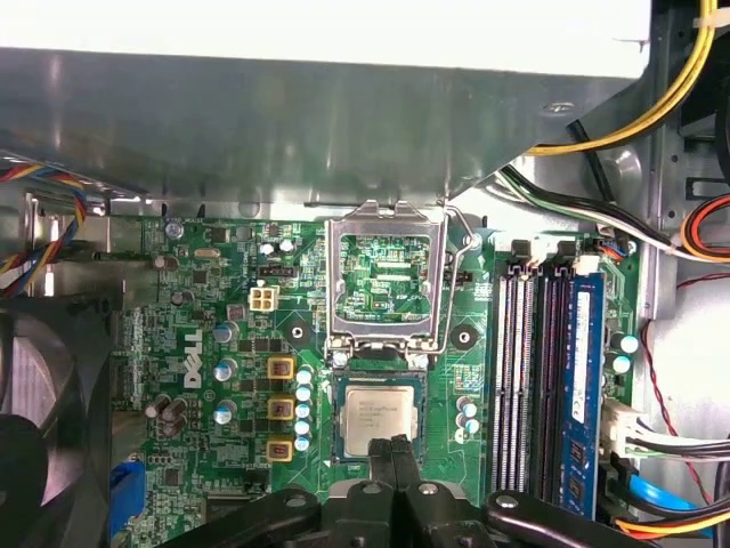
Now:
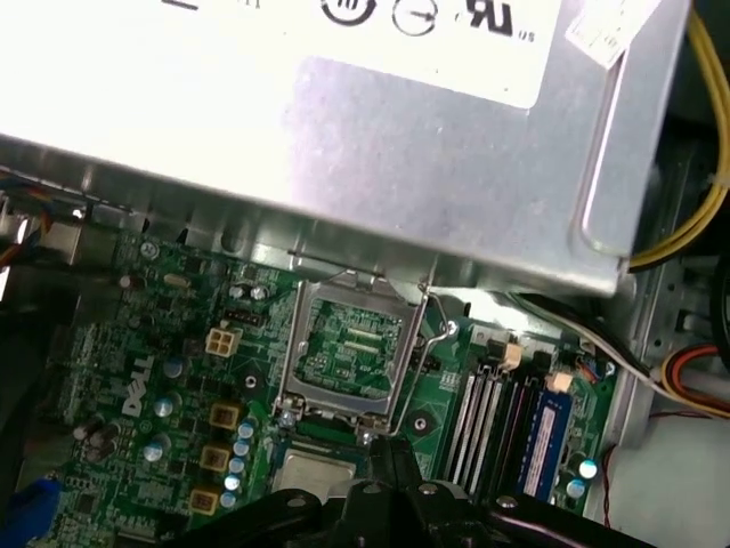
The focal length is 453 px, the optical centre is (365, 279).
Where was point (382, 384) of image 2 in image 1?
[421, 307]
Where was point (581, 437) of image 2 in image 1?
[617, 318]
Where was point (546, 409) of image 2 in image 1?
[581, 293]
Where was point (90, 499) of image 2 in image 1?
[175, 472]
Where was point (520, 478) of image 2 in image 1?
[569, 365]
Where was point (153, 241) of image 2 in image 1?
[175, 221]
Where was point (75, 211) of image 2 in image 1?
[96, 209]
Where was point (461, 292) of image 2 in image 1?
[476, 205]
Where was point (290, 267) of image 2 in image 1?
[309, 218]
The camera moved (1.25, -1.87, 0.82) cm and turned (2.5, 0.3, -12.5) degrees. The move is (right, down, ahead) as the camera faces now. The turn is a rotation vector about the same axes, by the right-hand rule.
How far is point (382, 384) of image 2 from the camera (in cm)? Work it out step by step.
Match in image 1: (421, 307)
Lens distortion: small
Corrected for the turn = (421, 307) rotated by (-2.5, -0.3, 12.5) degrees = (409, 338)
Disparity in y = 338 − 384 = -46 px
Pixels from centre = 338 − 279 = 59 px
Depth = (focal length × move down − pixels from centre × move ahead) ÷ disparity = (453 × (-1.87) − 59 × 0.82) ÷ (-46) = (-847.11 − 48.38) ÷ (-46) = -895.49 ÷ (-46) = 19.5 cm
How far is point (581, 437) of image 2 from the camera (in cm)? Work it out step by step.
Match in image 1: (617, 318)
Lens distortion: small
Corrected for the turn = (617, 318) rotated by (-2.5, -0.3, 12.5) degrees = (599, 391)
Disparity in y = 391 − 437 = -46 px
Pixels from centre = 391 − 279 = 112 px
Depth = (focal length × move down − pixels from centre × move ahead) ÷ disparity = (453 × (-1.87) − 112 × 0.82) ÷ (-46) = (-847.11 − 91.84) ÷ (-46) = -938.95 ÷ (-46) = 20.4 cm
